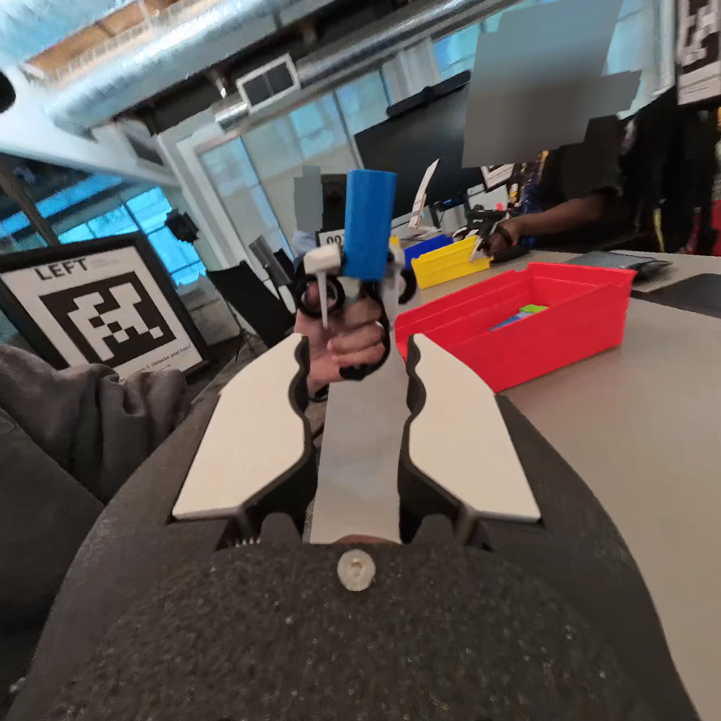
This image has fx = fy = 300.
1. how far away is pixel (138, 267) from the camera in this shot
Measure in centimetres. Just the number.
60
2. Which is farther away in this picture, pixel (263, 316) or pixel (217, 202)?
pixel (217, 202)
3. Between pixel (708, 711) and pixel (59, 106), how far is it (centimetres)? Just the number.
436
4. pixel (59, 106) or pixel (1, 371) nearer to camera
pixel (1, 371)
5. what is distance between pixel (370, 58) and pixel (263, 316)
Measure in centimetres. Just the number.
421
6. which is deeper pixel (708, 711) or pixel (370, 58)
pixel (370, 58)
